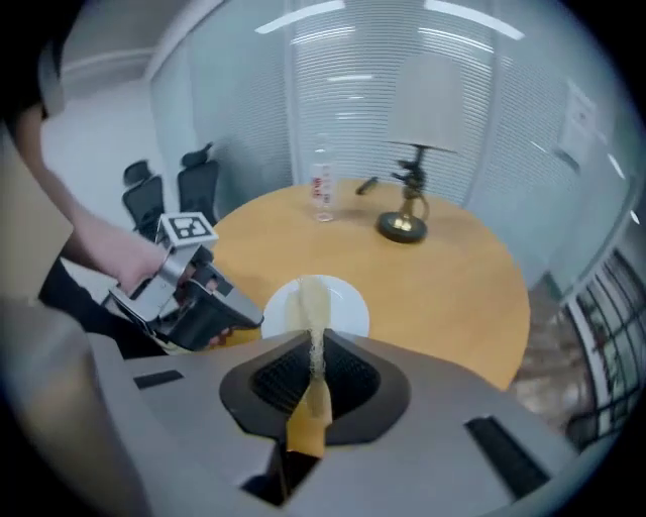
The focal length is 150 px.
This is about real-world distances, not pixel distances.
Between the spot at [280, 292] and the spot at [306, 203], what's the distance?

~40.6 centimetres

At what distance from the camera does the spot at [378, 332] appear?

~19.0 centimetres

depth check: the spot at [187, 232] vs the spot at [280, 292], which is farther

the spot at [280, 292]

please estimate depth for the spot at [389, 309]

~21.5 centimetres

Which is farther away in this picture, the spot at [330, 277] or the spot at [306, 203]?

the spot at [306, 203]

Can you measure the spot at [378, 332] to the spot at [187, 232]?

~28.8 centimetres

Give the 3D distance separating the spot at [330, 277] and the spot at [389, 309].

~11.2 centimetres

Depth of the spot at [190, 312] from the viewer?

~15.0 centimetres

